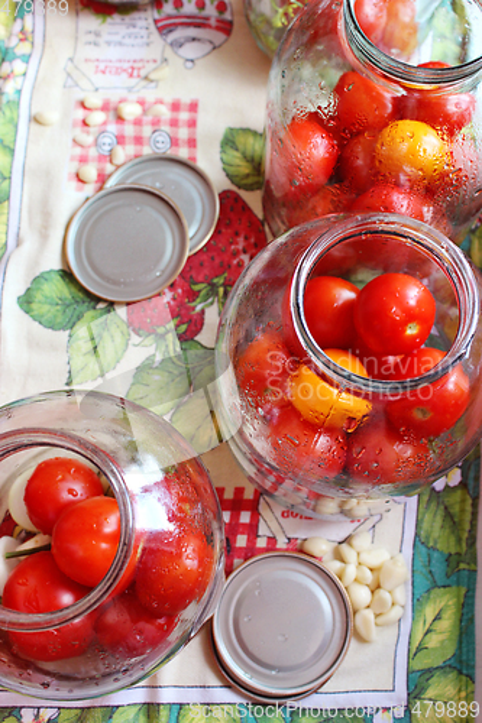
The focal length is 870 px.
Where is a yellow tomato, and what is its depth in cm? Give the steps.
Position in the image: (329, 395)
Edge pixels: (293, 375), (366, 414)
Size in the image = √((366 - 293)² + (414 - 375)²) = 83 px
True size ≈ 4.3 cm
Distance = focal length · true size / size in the image = 870 · 4.3 / 83 = 45.1 cm
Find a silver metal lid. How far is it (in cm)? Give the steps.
Position in the image: (281, 626)
Edge pixels: (258, 699), (304, 555)
Size in the image = √((304 - 258)² + (699 - 555)²) = 151 px
True size ≈ 9.1 cm
Distance = focal length · true size / size in the image = 870 · 9.1 / 151 = 52.4 cm
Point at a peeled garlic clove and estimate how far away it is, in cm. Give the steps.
Position in the image: (19, 502)
Edge pixels: (19, 475), (23, 528)
Size in the image = √((23 - 19)² + (528 - 475)²) = 53 px
True size ≈ 3.0 cm
Distance = focal length · true size / size in the image = 870 · 3.0 / 53 = 49.2 cm
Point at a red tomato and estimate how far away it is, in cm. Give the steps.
Position in the image: (90, 541)
Edge pixels: (84, 499), (94, 586)
Size in the image = √((94 - 84)² + (586 - 499)²) = 88 px
True size ≈ 4.4 cm
Distance = focal length · true size / size in the image = 870 · 4.4 / 88 = 43.5 cm
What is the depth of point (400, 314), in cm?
44.6
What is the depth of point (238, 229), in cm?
60.3
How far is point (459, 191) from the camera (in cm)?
51.1
